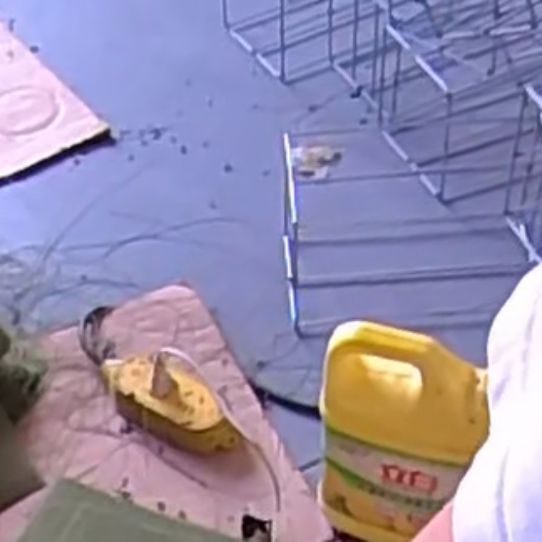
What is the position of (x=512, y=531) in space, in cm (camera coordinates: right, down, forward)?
(6.0, 6.5, 30.0)

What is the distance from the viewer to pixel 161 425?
1052mm

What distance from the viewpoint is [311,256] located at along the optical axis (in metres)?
1.203

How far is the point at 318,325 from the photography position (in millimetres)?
1150

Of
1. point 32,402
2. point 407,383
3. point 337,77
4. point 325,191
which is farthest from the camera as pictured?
point 337,77

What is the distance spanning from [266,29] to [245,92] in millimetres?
104

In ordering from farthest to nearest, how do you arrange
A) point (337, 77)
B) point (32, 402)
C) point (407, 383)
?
point (337, 77) → point (32, 402) → point (407, 383)

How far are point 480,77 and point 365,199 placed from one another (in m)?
0.214

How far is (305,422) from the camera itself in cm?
107.5

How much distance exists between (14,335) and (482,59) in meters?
0.605

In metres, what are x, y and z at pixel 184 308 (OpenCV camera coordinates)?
(-0.083, 0.036, 1.150)

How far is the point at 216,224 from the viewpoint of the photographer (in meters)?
1.258

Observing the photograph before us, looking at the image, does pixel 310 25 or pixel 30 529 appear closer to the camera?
pixel 30 529

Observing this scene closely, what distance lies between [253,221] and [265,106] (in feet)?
0.721

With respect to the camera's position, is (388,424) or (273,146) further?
(273,146)

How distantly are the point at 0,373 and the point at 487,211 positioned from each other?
522 mm

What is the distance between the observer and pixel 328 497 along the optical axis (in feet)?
3.099

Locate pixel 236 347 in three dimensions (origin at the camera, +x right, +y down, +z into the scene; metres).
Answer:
(-0.032, 0.072, 1.128)

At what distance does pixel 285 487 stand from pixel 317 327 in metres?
0.191

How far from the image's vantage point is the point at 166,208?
1270mm

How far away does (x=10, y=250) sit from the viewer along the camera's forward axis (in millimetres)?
1223

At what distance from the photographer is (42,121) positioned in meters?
1.373

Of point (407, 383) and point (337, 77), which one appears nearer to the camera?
point (407, 383)
